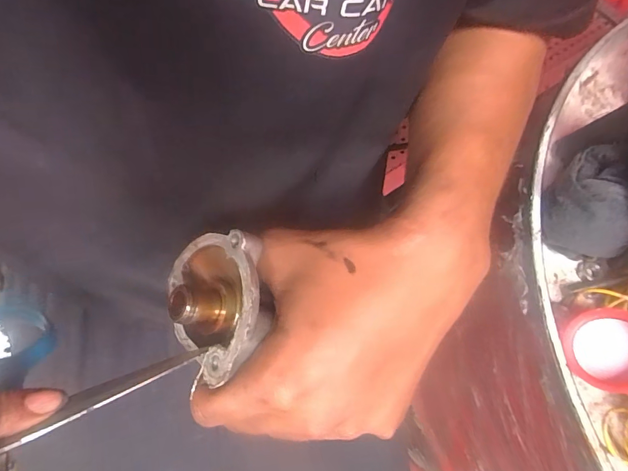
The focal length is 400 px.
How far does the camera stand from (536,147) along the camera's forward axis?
11.51 inches

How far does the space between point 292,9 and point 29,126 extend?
5.49 inches

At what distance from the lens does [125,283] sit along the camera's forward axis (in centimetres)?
27.0

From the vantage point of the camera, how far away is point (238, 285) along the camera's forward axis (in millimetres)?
201

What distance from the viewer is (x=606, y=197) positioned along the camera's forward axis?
23.1cm

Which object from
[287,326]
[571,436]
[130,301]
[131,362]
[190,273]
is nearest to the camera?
[287,326]

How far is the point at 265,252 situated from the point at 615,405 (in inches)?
9.10

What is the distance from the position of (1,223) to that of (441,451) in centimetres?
49.4

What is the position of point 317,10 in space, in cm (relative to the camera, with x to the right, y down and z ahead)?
(0.1, -9.2, 16.9)

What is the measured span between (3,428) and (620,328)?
0.988 ft

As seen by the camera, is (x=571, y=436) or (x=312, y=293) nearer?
(x=312, y=293)

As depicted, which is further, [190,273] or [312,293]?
[190,273]

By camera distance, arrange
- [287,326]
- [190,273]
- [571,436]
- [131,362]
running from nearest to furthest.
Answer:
[287,326] → [190,273] → [571,436] → [131,362]

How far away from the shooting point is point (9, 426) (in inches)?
5.37

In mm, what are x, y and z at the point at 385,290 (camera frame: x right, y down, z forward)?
(31, 24, 174)

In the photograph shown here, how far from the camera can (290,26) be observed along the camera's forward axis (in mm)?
176

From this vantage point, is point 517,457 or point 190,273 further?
point 517,457

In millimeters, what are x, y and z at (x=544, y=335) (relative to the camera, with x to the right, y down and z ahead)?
(141, 62, 246)

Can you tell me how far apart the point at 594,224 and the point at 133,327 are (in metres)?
0.321

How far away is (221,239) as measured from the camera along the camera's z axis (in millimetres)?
199

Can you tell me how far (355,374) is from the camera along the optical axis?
0.173 m

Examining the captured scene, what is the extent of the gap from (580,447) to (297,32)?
27.2 cm

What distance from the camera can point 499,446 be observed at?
33.1 centimetres
